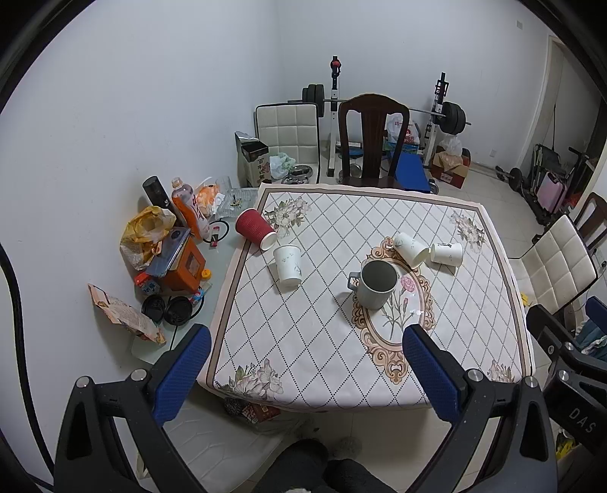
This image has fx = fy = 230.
### Which side edge, left or right, would the yellow bag @ (146,235) leave the frame through if it took the shortest horizontal path out?
left

### Taking min over x of the image's centre point and the orange box @ (186,269), which would be picked, the object or the centre?
the object

### After spinning the image a full circle, would the yellow bag @ (146,235) lie left or right of centre?
left

